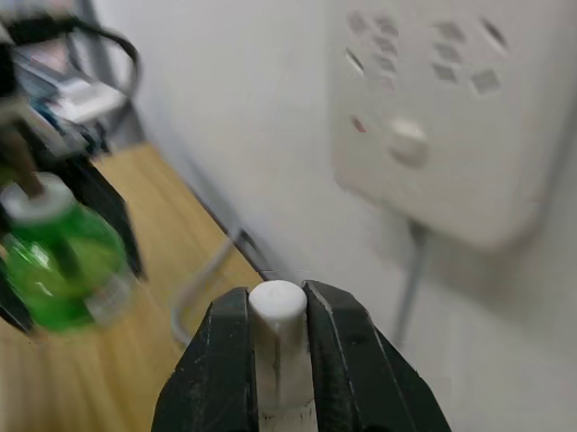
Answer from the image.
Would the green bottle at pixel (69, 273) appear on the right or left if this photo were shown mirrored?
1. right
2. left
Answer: 1
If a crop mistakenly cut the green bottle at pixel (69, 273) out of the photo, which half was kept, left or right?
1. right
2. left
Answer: 1
